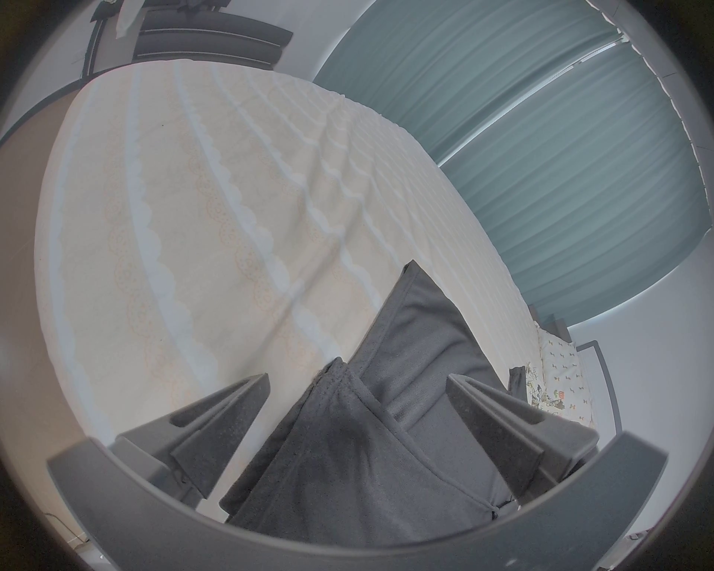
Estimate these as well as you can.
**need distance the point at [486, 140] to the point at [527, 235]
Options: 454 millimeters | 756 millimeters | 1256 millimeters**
756 millimeters

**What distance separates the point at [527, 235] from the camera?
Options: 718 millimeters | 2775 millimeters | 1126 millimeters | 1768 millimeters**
1126 millimeters

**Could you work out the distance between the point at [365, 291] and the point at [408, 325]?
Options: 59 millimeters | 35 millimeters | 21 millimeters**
59 millimeters

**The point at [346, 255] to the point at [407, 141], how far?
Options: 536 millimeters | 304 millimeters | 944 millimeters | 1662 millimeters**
944 millimeters

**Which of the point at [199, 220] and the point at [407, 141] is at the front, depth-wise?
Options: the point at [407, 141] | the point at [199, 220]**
the point at [199, 220]

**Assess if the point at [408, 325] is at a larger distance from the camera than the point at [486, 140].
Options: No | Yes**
No

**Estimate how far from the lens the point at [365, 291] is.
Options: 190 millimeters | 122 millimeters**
190 millimeters

